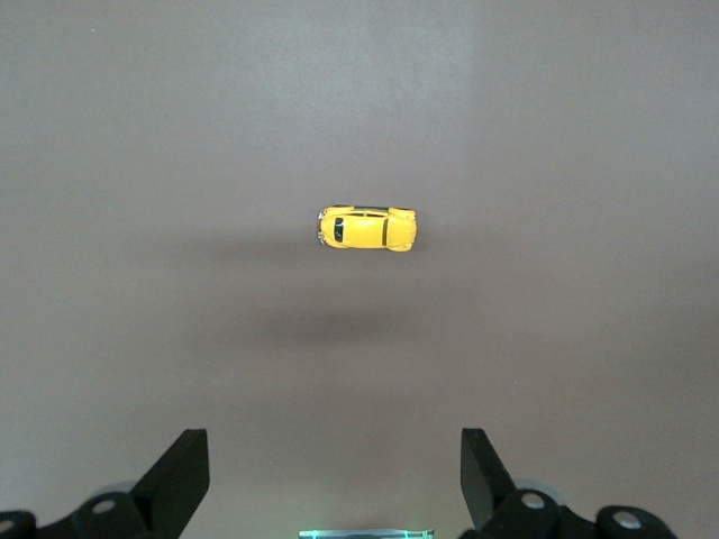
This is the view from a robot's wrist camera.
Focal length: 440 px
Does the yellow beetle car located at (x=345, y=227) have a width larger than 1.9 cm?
Yes
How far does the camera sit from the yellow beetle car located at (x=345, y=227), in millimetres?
Roughly 463 mm
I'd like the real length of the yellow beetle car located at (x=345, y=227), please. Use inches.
Roughly 4.2 in
